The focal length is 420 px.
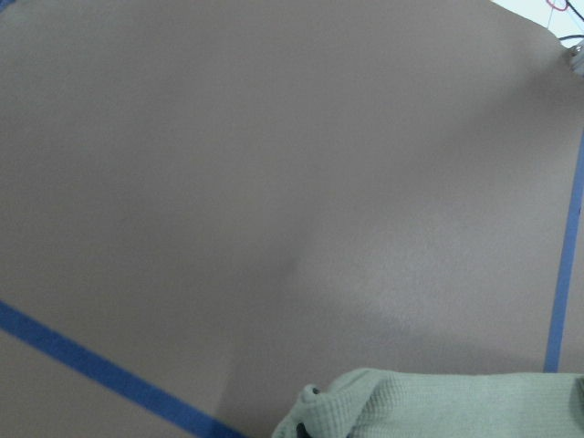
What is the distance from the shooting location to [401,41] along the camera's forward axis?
0.33m

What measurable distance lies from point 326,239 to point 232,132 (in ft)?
0.28

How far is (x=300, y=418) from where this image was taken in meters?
0.18

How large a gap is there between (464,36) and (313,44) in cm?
14.1

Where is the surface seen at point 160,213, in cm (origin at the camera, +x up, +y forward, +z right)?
(0.4, 22.9, -7.1)

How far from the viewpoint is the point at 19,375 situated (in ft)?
0.61

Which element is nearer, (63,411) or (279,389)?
(63,411)

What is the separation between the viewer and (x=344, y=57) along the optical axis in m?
0.31

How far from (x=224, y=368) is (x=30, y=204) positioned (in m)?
0.13

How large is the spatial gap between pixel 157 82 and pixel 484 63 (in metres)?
0.26

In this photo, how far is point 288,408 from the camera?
8.32 inches

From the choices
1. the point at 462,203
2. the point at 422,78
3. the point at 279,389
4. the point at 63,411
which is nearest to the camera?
the point at 63,411

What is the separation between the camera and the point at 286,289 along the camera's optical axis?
233 millimetres

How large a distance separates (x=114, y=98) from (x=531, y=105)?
0.32 meters

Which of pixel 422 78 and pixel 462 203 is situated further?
pixel 422 78

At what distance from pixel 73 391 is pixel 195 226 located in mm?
96

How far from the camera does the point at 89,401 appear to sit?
19.0 cm

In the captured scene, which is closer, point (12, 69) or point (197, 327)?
point (197, 327)

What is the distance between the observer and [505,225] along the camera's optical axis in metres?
0.29

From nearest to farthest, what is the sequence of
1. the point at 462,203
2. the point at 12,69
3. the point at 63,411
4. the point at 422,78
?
the point at 63,411
the point at 12,69
the point at 462,203
the point at 422,78

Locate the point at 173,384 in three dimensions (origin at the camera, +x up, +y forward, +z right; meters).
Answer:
(-0.077, 0.201, -0.056)

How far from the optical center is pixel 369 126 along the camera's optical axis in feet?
0.95

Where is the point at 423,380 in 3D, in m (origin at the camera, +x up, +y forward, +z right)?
(-0.080, 0.213, 0.066)
